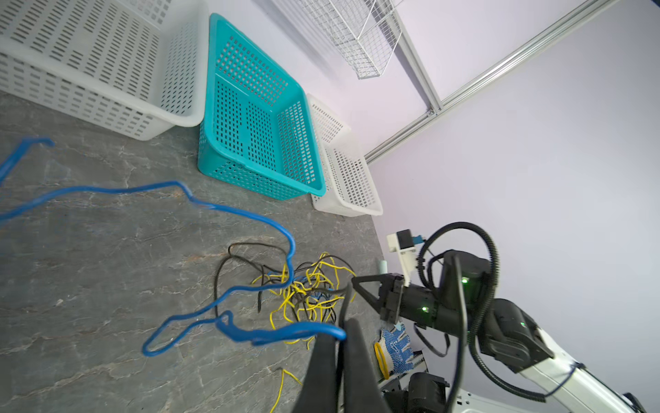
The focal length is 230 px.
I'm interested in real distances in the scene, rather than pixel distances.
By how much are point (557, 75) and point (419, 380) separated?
913mm

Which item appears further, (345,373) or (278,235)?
(278,235)

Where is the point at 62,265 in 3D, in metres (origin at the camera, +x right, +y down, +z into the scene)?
(-0.283, 0.061, 0.241)

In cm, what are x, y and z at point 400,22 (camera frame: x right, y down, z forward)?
(17.0, -43.6, 59.9)

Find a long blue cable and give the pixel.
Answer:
[222,207]

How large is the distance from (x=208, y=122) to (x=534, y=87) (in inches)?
37.74

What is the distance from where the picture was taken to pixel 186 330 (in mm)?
299

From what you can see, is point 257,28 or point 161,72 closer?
point 161,72

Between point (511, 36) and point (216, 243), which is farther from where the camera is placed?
point (511, 36)

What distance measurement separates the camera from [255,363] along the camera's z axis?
13.74 inches

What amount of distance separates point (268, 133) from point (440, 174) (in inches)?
24.89

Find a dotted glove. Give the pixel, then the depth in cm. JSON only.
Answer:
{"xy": [396, 343], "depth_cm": 64.9}

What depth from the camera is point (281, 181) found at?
0.410 m

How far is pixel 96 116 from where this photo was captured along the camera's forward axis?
29.7 cm

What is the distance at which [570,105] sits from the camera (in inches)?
27.13

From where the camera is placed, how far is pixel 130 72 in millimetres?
380

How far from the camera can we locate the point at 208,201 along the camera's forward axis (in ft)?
1.311

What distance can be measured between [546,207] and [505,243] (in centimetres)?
14.4

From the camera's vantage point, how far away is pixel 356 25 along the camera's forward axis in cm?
59.2
